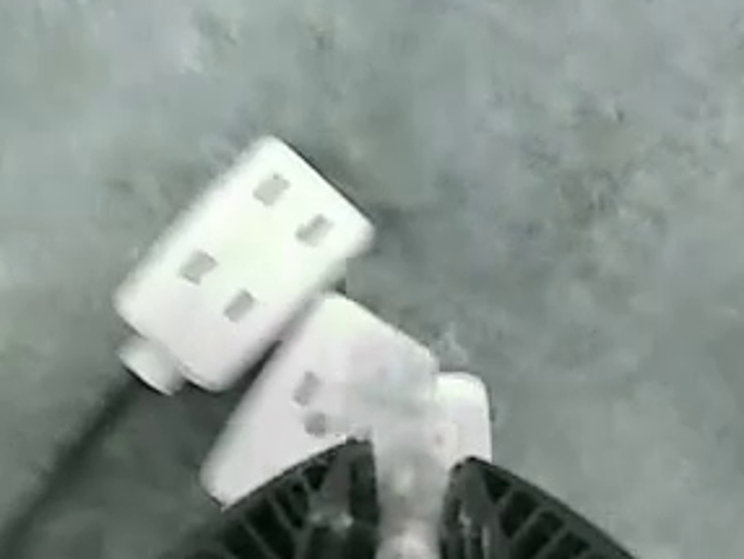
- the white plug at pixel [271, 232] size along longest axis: 5.7 cm
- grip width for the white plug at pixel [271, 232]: 3.1 cm
